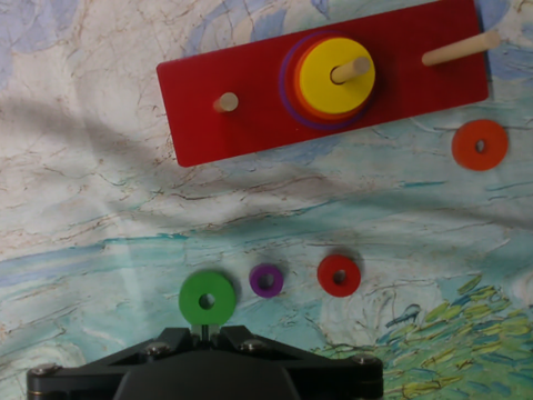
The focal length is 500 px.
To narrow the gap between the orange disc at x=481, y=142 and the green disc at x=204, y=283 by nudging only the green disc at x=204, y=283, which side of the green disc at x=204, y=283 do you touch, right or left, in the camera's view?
left
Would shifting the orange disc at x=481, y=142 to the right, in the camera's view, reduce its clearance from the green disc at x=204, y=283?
no
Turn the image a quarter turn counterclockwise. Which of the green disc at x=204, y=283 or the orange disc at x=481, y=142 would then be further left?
the orange disc
